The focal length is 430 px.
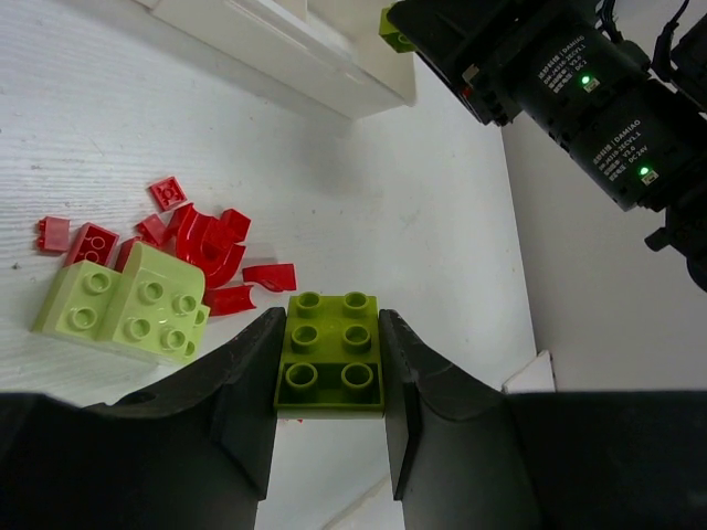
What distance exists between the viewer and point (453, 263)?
19.79 inches

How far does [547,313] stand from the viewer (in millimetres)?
701

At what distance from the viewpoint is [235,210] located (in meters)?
0.286

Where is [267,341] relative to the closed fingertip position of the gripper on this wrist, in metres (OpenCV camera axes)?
(-0.017, 0.002, -0.035)

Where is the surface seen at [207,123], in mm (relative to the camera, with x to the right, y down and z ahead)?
(-96, -95, 276)

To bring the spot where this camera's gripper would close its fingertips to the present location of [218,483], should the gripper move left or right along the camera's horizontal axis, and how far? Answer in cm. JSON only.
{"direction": "left", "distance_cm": 1.7}

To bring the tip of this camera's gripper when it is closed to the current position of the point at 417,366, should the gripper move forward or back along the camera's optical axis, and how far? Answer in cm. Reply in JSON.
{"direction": "back", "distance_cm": 5.5}

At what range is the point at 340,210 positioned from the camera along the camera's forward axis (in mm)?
365

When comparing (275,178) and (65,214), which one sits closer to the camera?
(65,214)

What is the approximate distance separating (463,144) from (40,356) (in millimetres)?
504

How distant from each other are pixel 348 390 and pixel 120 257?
0.530 feet

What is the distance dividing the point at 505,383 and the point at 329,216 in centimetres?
36.4

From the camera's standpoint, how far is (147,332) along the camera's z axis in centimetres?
17.6

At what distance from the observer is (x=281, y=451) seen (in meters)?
0.291

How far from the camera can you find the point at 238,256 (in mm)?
271

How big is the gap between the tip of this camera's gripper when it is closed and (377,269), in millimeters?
245

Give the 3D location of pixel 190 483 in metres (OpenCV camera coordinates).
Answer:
(-0.023, 0.030, 0.061)

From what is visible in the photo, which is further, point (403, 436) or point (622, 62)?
point (622, 62)

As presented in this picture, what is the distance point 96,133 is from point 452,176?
1.301ft

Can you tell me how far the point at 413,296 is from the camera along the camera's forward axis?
0.432 meters

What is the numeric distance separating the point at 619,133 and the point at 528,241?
1.648 ft

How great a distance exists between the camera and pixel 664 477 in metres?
0.030

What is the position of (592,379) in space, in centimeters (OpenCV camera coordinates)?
(37.1, 16.9, 67.1)

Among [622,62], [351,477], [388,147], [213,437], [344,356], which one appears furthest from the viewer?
[388,147]

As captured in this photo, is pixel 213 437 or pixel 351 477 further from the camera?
pixel 351 477

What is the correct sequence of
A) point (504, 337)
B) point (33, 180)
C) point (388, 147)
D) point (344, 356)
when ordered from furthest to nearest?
point (504, 337) → point (388, 147) → point (33, 180) → point (344, 356)

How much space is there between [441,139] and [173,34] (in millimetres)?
329
